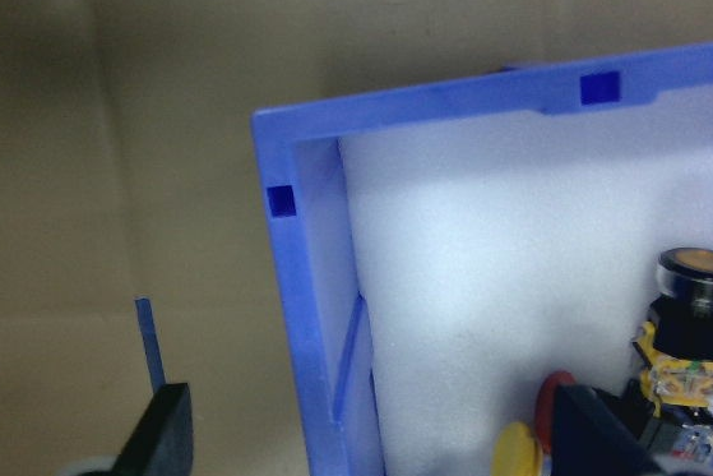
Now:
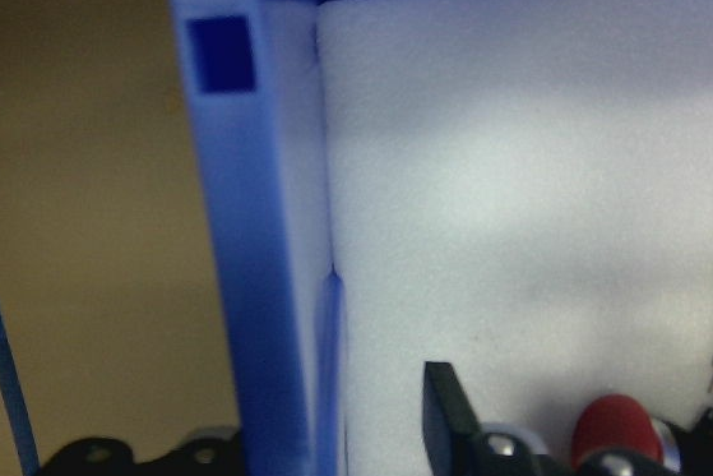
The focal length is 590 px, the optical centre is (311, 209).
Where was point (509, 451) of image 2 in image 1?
on the gripper
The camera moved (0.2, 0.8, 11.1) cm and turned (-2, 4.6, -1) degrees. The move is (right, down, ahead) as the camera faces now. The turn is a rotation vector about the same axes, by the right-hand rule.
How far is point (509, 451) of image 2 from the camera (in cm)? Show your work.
Match in image 1: it moves with the camera, so can't triangulate
Depth by eye ≈ 11.1 cm
